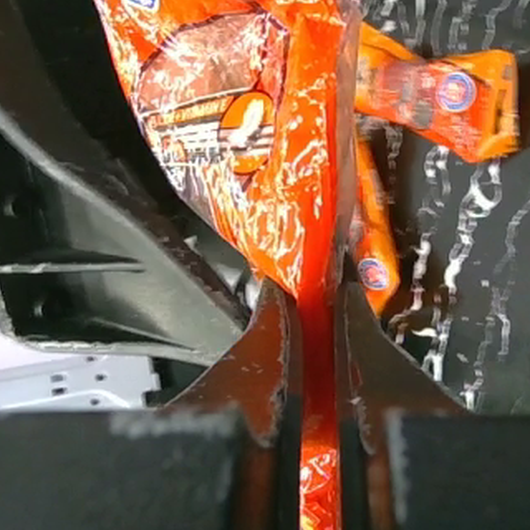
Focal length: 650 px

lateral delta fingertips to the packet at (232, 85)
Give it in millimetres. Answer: 17 left
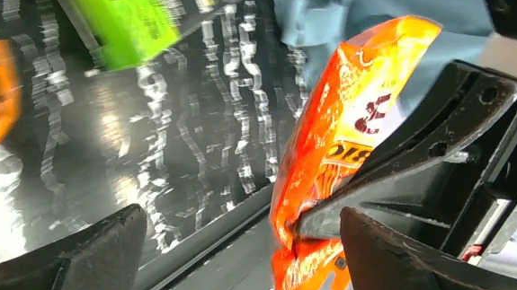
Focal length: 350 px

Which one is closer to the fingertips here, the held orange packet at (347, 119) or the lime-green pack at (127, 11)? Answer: held orange packet
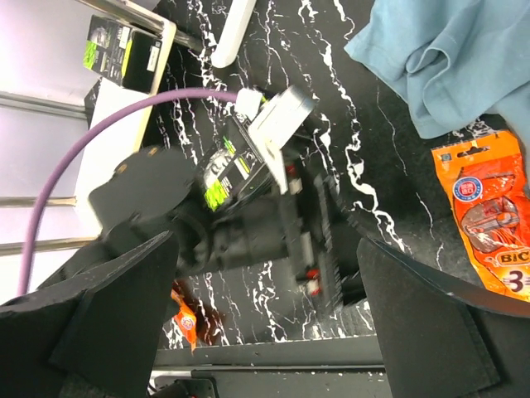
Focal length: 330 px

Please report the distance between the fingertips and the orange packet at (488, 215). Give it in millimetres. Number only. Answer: 256
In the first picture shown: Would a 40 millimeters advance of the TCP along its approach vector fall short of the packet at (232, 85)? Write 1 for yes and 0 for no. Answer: 0
